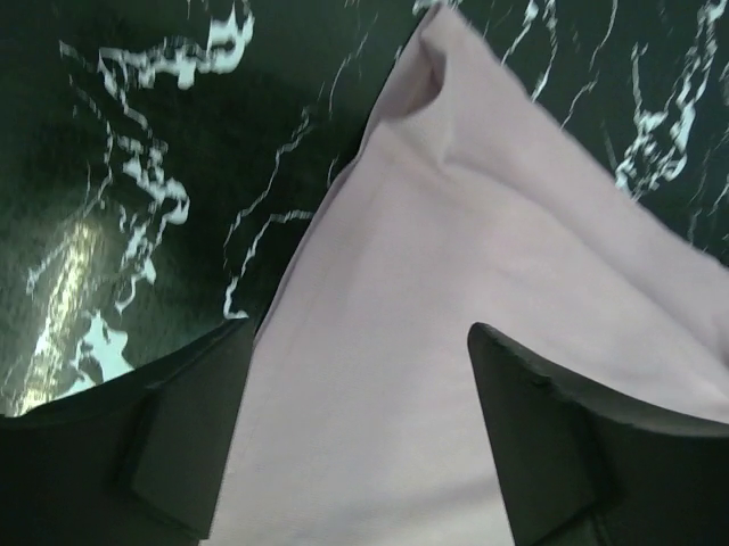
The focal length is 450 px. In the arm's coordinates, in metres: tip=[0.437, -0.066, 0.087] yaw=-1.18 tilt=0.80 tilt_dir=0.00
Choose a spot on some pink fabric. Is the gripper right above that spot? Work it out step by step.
Pink fabric: at (469, 215)
Spot straight below the gripper: (305, 296)
Gap right in the picture ~ 0.092 m
Gap up in the picture ~ 0.041 m
Picture right, in the arm's axes = (cos(yaw), sin(yaw)) = (cos(-1.18), sin(-1.18)) = (0.381, -0.925)
Picture up, in the arm's axes = (-sin(yaw), cos(yaw)) = (0.925, 0.381)
Move = gap right * picture right + gap up * picture up = 0.092 * (0.381, -0.925) + 0.041 * (0.925, 0.381) = (0.073, -0.069) m
Target = tip + move = (0.437, -0.066) + (0.073, -0.069) = (0.510, -0.135) m
Distance to move = sqrt(0.073**2 + (-0.069)**2) = 0.100 m
Lined up (within 0.02 m)? 0.100 >= 0.02, so no
